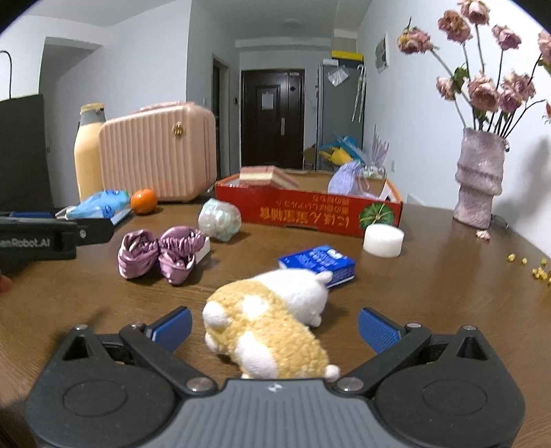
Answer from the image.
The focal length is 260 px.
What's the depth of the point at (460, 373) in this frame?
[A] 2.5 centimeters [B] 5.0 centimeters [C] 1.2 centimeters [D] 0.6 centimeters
[B] 5.0 centimeters
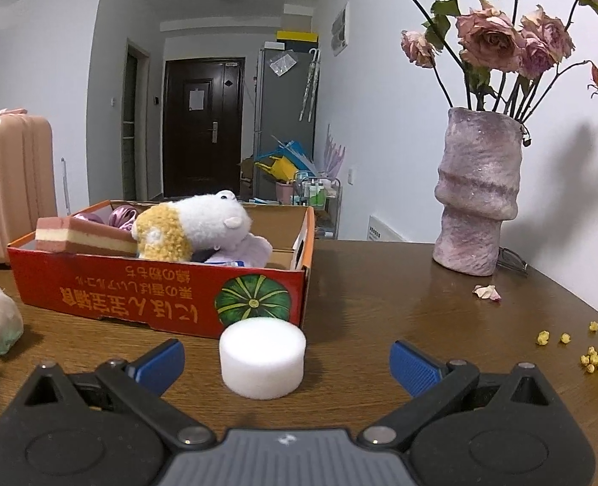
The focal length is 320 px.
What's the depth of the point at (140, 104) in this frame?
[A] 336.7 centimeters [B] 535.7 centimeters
[A] 336.7 centimeters
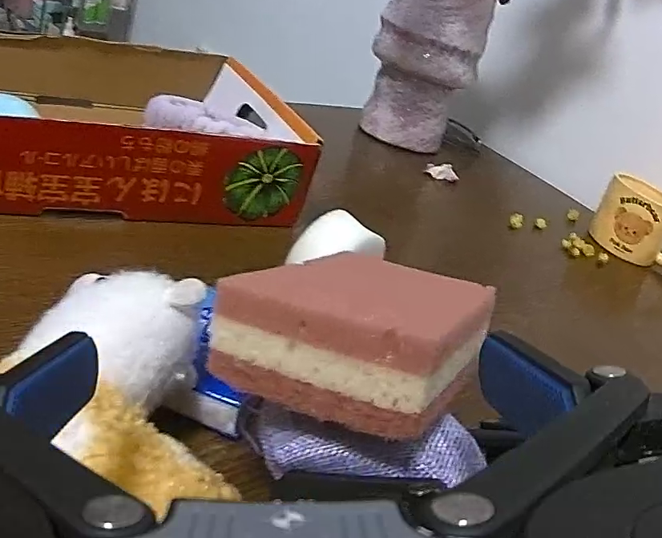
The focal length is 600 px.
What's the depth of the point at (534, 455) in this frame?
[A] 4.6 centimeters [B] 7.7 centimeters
[B] 7.7 centimeters
